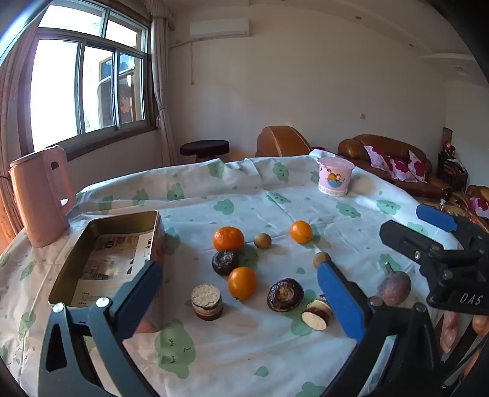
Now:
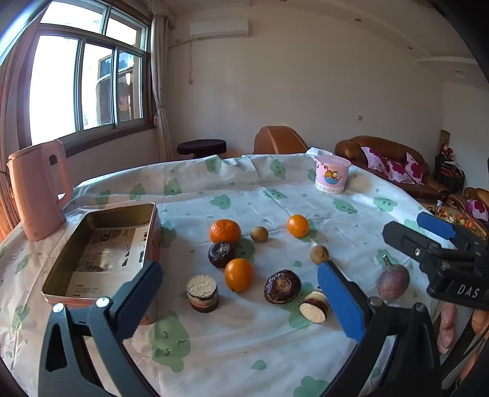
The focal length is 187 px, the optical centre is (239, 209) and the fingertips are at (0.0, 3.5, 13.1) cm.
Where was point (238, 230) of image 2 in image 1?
[241, 237]
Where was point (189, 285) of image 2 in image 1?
[194, 294]
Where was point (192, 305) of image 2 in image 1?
[197, 313]
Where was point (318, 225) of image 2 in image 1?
[321, 230]
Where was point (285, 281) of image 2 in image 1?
[287, 289]
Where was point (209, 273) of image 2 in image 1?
[213, 282]
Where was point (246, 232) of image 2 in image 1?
[249, 239]
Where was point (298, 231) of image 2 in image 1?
[301, 237]
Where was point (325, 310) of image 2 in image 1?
[327, 318]
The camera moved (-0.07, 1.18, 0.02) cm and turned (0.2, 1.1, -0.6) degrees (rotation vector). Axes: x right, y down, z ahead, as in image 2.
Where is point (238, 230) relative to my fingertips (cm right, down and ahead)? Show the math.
Same point in image 1: (241, 237)
Lens distortion: small
With the camera's turn undone = (241, 237) rotated by (-0.2, -1.1, 0.6) degrees = (237, 238)
Parallax in y = 238 − 230 = 8 px, too small to triangulate
Depth ≈ 27.3 cm
Right of the camera = (x − centre x) × depth ÷ focal length = (238 − 239) × 27.3 ÷ 187 = -0.1 cm
Down from the camera = (y − centre y) × depth ÷ focal length = (230 − 209) × 27.3 ÷ 187 = 3.1 cm
Offset = (right, down, depth) − fingertips = (-0.1, 3.1, 27.3) − (0.0, 3.5, 13.1) = (-0.1, -0.4, 14.2) cm
Would the fingertips close on that exact spot? no
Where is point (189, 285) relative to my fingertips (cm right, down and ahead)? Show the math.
Same point in image 1: (194, 294)
Lens distortion: too large to triangulate
Depth ≈ 17.8 cm
Right of the camera ≈ -5.1 cm
Down from the camera ≈ 7.9 cm
Offset = (right, down, depth) − fingertips = (-5.1, 7.9, 17.8) − (0.0, 3.5, 13.1) = (-5.1, 4.4, 4.7) cm
Would the fingertips close on that exact spot? no
